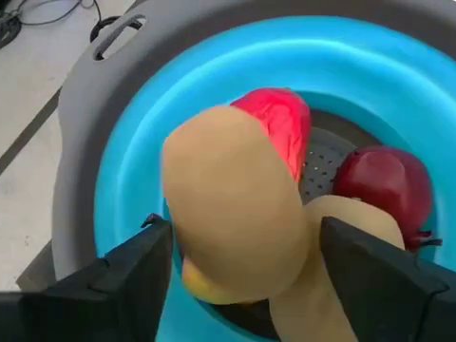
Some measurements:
Input: Which way is the fruit located at (382, 177) from the gripper, left or right?
Output: right
Input: Estimate the distance from the camera to the fruit located at (382, 177). (in millimetres)
Output: 143
